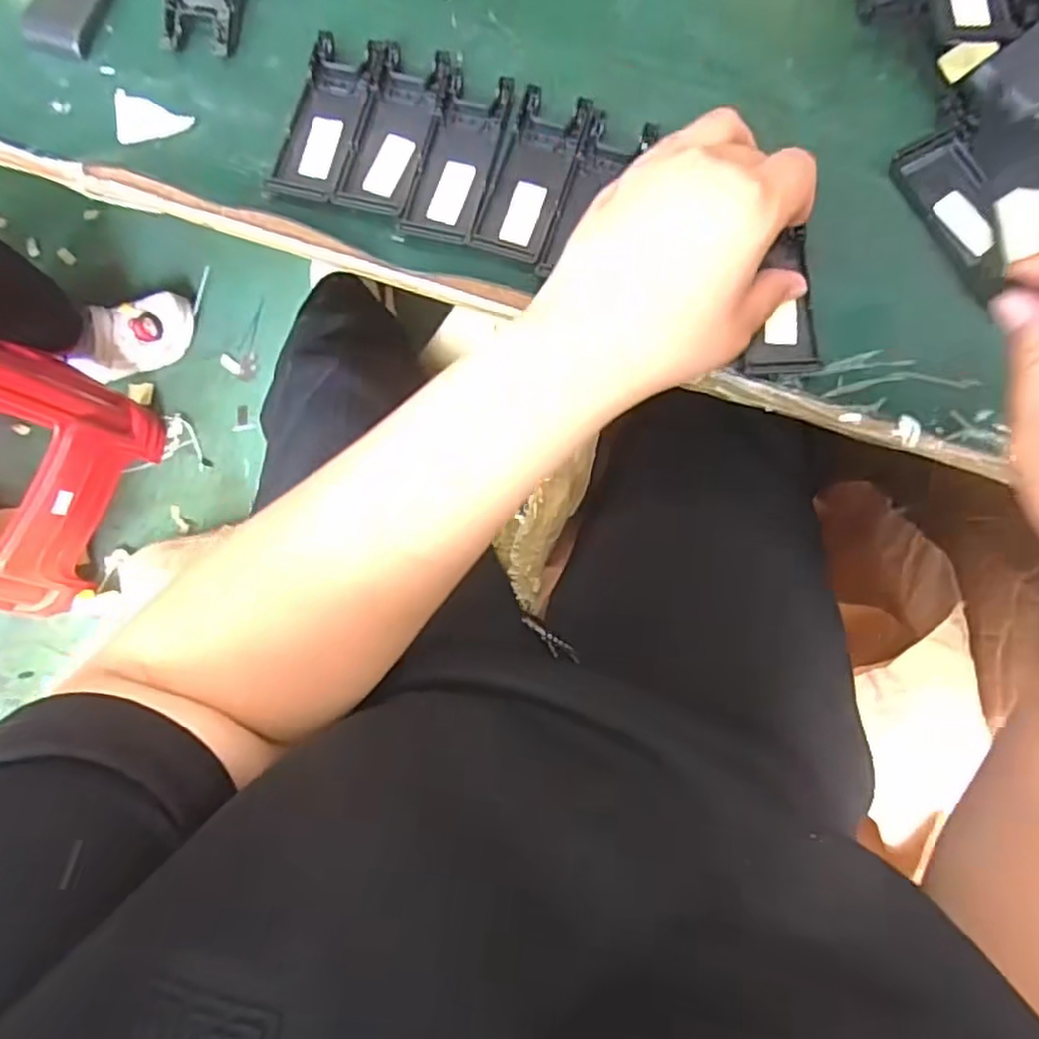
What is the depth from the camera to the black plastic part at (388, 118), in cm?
38.1
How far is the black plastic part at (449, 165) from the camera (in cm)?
37.7
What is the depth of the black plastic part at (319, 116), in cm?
38.4
